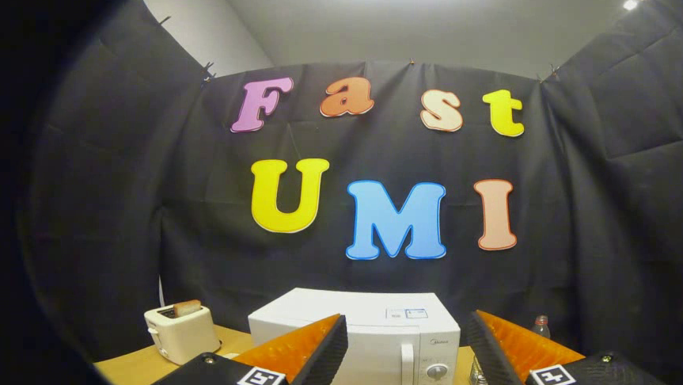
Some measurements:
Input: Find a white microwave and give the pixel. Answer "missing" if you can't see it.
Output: (371,350)
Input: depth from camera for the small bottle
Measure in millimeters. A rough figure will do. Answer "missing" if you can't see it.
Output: approx. 311 mm
